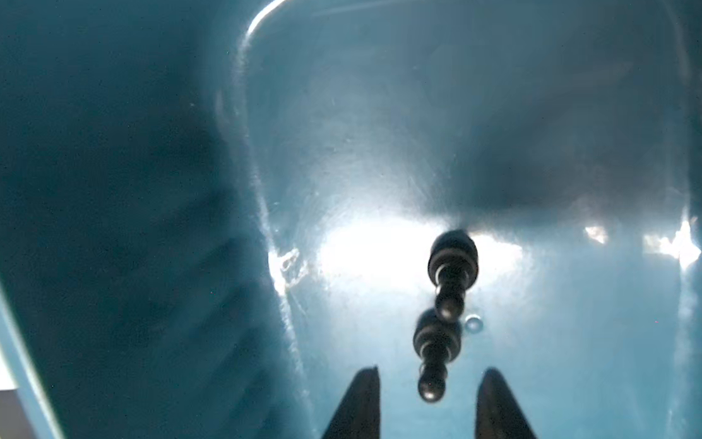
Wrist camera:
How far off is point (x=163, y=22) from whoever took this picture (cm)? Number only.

10.3

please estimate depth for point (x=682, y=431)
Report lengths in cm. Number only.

13.3

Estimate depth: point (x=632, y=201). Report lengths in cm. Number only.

10.9

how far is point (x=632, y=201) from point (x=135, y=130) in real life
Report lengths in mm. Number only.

130

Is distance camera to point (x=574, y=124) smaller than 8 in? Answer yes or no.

yes

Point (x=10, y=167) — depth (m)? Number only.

0.088

